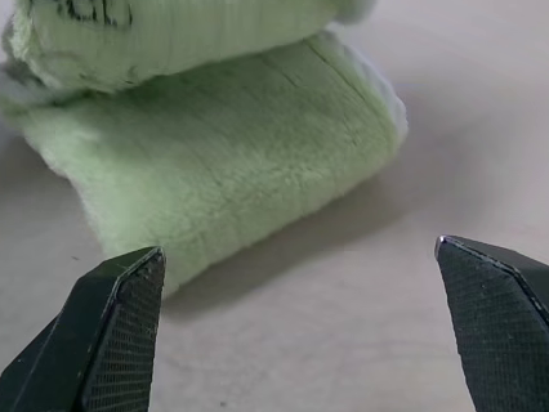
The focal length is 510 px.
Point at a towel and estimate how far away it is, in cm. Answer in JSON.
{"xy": [193, 162], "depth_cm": 16.5}
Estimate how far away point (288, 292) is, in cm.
16.2
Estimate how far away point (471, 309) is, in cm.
9.0
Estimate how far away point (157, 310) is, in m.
0.098
